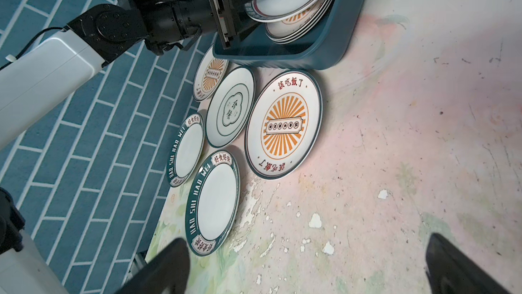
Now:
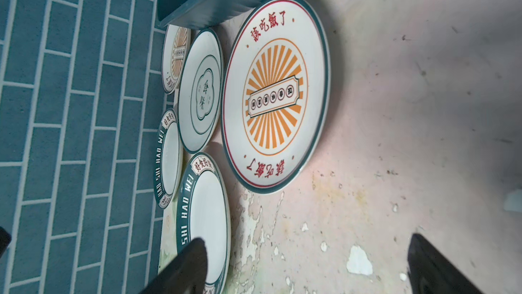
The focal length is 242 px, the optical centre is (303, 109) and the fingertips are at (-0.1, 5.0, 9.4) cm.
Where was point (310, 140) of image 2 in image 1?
[302, 155]
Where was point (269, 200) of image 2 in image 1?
[268, 187]
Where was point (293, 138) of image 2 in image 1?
[293, 152]
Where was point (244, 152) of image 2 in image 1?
[258, 154]
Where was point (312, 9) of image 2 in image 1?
[318, 85]
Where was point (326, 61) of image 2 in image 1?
[320, 116]
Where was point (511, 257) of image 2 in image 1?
[376, 216]
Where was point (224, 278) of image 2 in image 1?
[225, 237]
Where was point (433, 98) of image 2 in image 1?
[363, 147]
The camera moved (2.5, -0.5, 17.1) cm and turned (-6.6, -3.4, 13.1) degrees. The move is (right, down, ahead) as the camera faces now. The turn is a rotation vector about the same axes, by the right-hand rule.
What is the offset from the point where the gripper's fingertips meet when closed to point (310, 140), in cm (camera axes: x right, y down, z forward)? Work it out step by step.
In image 1: (302, 155)
Lens distortion: small, but non-square pixels can throw off triangulation
Depth ~ 19.2 cm
Right of the camera ~ 0.6 cm
Down from the camera ~ 2.3 cm
Offset = (right, down, depth) - fingertips = (0.6, 2.3, 19.2) - (-0.1, 5.0, 9.4) = (0.7, -2.7, 9.8) cm
Is that point where the fingertips would close? no
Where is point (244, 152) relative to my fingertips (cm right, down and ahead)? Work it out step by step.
In image 1: (258, 154)
Lens distortion: small
With the camera's turn undone = (258, 154) rotated by (6.6, 3.4, -13.1) degrees = (281, 133)
Shift in x = 281 - 244 = 37 px
Pixels from centre = 281 - 303 = -22 px
Depth = (focal length * move right - pixels from centre * move ahead) / shift = (242 * 2.5 - (-22) * 17.1) / 37 = (605 - (-376.2)) / 37 = 981.2 / 37 = 26.5 cm
Right of the camera ~ -6.4 cm
Down from the camera ~ 4.3 cm
Offset = (right, down, depth) - fingertips = (-6.4, 4.3, 26.5) - (-0.1, 5.0, 9.4) = (-6.3, -0.7, 17.1) cm
Is that point where the fingertips would close? no
